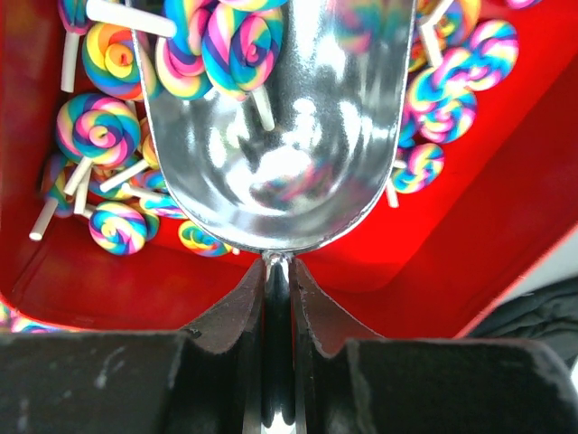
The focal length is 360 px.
depth reading for the spot at [224, 73] ... 107 millimeters
the spot at [507, 40] depth estimate ... 137 millimeters
the spot at [127, 294] range from camera ... 162 millimeters
farther target (the spot at [373, 299], the spot at [550, 237]) ... the spot at [373, 299]
the spot at [424, 239] distance to camera ... 203 millimeters
